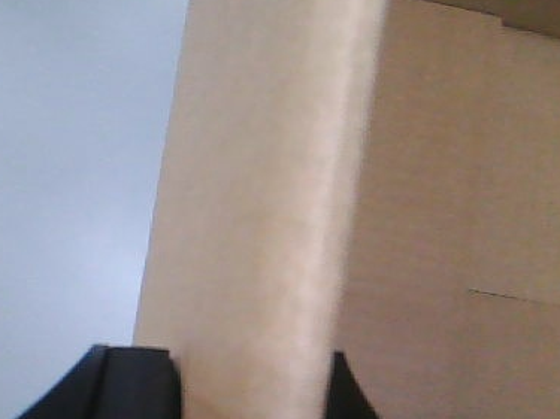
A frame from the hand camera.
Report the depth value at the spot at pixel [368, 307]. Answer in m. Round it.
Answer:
0.34 metres
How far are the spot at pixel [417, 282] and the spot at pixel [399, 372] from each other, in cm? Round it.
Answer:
4 centimetres
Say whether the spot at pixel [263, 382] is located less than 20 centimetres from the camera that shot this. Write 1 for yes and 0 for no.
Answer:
1
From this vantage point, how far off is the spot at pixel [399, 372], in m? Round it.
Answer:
0.34 metres
